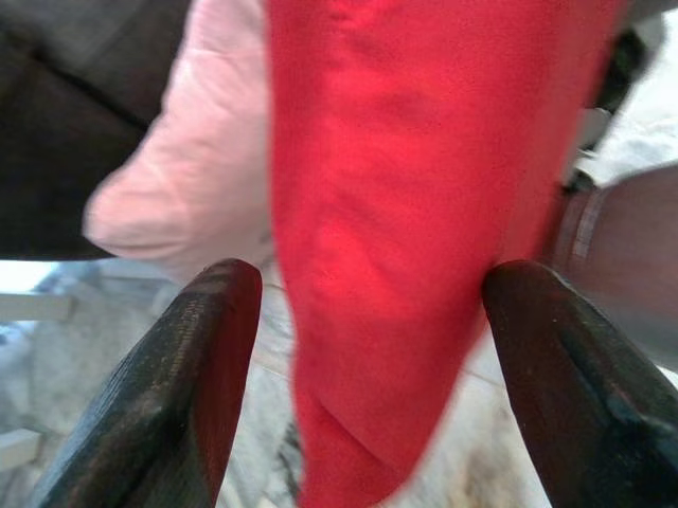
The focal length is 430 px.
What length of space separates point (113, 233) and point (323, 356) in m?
0.449

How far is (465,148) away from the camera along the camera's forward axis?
8.3 centimetres

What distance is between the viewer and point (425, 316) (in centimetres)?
9.4

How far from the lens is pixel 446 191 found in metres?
0.086

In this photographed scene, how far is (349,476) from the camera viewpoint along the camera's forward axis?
11.1 cm

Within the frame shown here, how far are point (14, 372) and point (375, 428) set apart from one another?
3.383 ft

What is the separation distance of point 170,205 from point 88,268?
0.482m

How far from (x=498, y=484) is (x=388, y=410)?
617mm

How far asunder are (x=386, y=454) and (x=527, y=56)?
9.7 cm

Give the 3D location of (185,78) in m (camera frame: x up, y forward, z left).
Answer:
(0.204, 0.508, 0.184)

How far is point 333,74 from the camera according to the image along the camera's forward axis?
0.086 meters

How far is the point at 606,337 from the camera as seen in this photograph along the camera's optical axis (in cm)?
6.5

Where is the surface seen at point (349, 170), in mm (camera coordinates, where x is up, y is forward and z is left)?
(17, 90, -2)

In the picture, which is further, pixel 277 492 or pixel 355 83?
pixel 277 492

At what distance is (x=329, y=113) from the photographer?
89mm

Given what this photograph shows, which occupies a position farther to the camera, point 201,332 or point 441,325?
point 441,325

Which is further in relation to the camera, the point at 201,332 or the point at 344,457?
the point at 344,457

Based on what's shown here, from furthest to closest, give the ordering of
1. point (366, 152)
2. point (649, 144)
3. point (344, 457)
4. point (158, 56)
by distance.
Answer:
point (649, 144), point (158, 56), point (344, 457), point (366, 152)

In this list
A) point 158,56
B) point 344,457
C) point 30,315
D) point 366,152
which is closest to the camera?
point 366,152

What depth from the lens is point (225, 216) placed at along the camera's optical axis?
0.540 metres

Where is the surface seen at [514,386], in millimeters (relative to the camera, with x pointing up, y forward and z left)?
(-27, 83, -34)

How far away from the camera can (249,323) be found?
8.8 cm

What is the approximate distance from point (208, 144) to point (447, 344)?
473 mm
